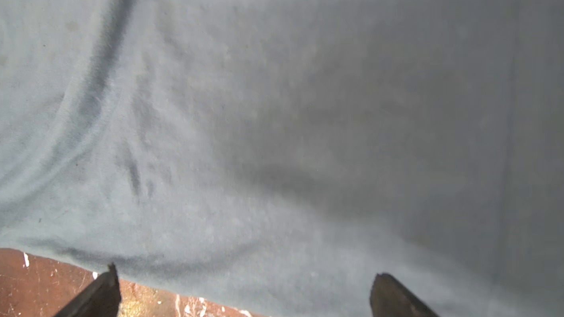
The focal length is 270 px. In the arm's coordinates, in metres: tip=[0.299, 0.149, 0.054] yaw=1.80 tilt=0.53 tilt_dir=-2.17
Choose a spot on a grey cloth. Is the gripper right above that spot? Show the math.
Grey cloth: pixel (260, 96)
Where the gripper would land: (271, 231)
Error right in the picture ≈ -0.005 m
Error up in the picture ≈ 0.064 m
Picture right, in the arm's axes = (cos(yaw), sin(yaw)) = (cos(1.80), sin(1.80)) = (-0.227, 0.974)
Picture up, in the arm's axes = (-sin(yaw), cos(yaw)) = (-0.974, -0.227)
Move = error right × picture right + error up × picture up = -0.005 × (-0.227, 0.974) + 0.064 × (-0.974, -0.227) = (-0.061, -0.019) m
New position = tip + move = (0.299, 0.149) + (-0.061, -0.019) = (0.238, 0.130) m
Distance to move = √((-0.061)² + (-0.019)²) = 0.064 m
Lined up (within 0.02 m)? 0.064 ≥ 0.02, so no
